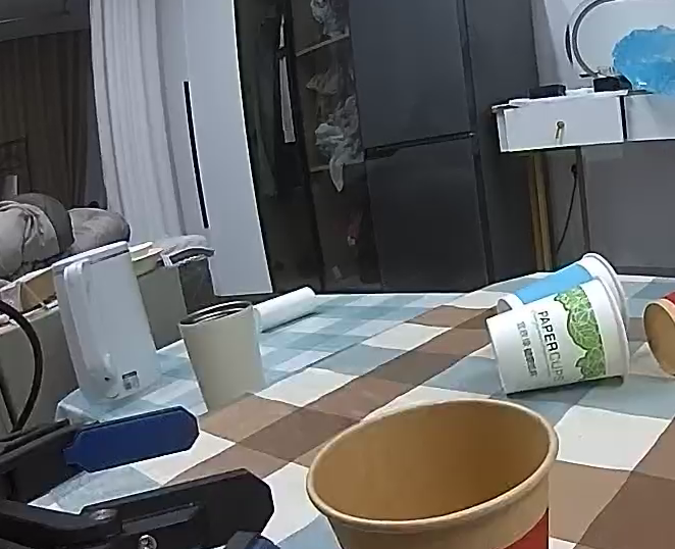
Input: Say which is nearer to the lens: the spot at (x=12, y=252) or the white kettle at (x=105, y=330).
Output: The white kettle at (x=105, y=330).
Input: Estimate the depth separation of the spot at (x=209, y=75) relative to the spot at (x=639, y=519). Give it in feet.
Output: About 9.5 ft.
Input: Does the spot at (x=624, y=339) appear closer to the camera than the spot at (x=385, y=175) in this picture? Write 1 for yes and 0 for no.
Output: 1
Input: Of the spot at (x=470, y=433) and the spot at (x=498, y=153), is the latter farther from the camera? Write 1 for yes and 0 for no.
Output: 1
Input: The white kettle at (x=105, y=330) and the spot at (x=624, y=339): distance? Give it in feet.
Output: About 2.5 ft.
